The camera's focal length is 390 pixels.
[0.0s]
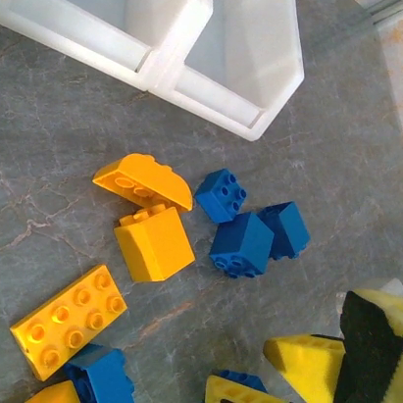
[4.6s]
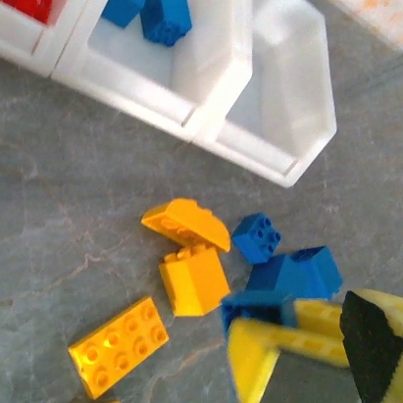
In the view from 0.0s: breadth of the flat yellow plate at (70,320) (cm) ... 3
